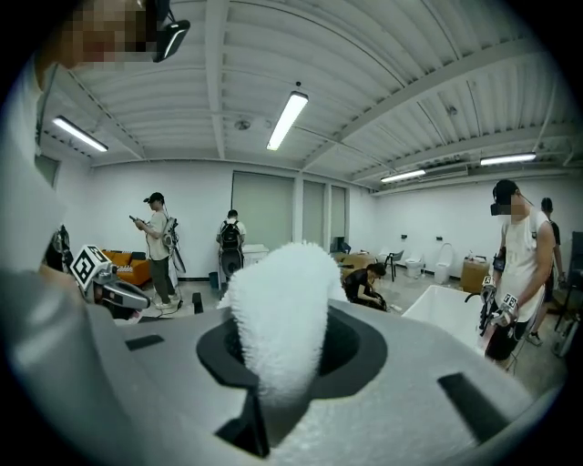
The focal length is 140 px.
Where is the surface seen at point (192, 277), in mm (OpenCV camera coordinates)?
(-2298, 1108, 2684)

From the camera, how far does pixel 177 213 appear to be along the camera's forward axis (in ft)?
8.366

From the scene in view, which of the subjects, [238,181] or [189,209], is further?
[238,181]

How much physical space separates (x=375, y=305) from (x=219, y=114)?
11.506 ft

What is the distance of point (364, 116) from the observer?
152.2 centimetres

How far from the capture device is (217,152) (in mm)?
2621

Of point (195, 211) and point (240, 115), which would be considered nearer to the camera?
point (240, 115)

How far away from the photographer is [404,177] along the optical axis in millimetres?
2715

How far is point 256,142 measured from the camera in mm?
2455

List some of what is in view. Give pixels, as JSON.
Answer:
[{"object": "fluffy towel", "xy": [279, 309]}]

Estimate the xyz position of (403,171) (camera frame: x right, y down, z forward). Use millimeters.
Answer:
(2996, -1563, 2973)

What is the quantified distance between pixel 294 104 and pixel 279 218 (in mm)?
2730

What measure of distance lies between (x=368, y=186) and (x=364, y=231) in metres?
1.615

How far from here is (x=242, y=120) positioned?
142.3 cm

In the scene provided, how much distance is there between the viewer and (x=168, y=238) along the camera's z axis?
5.234ft

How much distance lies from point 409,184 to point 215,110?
4965mm

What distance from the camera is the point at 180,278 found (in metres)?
2.572

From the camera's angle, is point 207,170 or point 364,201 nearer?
point 207,170
